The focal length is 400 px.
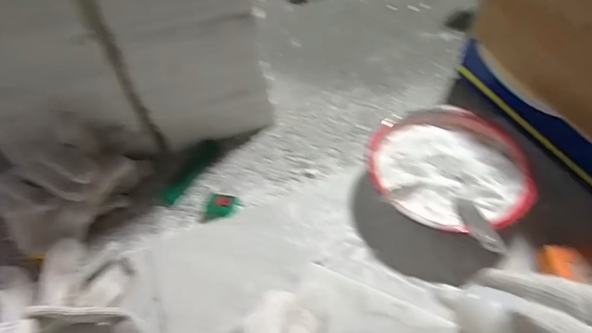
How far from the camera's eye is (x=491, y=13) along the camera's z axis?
0.467 m

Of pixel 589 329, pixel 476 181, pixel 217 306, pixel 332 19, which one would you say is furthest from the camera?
pixel 332 19

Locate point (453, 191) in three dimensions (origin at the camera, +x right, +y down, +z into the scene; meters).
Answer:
(0.170, 0.027, 0.430)

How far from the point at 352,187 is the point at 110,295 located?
0.283 m

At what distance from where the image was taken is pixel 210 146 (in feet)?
1.777

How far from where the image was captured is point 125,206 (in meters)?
0.486

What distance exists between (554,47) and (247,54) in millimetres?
324

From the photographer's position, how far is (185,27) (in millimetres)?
412

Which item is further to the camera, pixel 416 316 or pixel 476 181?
pixel 476 181

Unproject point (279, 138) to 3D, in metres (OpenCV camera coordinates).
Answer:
(-0.022, -0.039, 0.541)

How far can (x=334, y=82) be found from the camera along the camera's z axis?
0.608m

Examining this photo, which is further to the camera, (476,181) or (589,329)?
(476,181)

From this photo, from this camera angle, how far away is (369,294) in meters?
0.335

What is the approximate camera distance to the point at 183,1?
394mm

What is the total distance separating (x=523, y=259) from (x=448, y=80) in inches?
11.43

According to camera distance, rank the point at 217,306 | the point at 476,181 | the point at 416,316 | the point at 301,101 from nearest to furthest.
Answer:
the point at 416,316 → the point at 217,306 → the point at 476,181 → the point at 301,101

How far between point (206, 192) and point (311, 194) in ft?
0.434

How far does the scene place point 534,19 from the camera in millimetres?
418

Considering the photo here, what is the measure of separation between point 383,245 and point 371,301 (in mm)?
104

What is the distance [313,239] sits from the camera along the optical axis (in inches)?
17.07

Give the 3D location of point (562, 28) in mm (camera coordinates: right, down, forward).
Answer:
(263, -137, 393)

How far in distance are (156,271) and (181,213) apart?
8.0 cm
